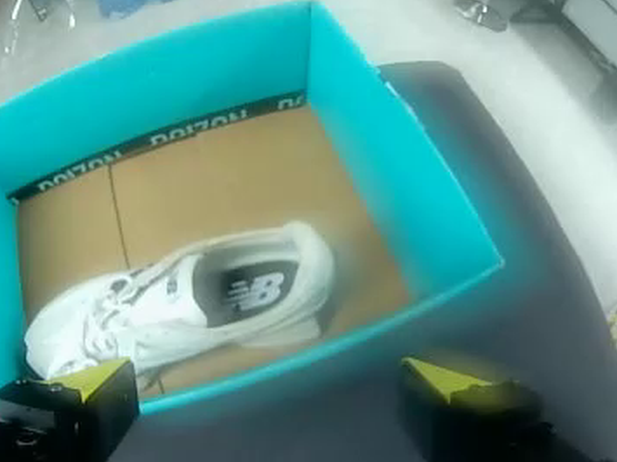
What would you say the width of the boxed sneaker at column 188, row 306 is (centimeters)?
7.3 cm
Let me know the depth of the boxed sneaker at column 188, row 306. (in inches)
9.0 in
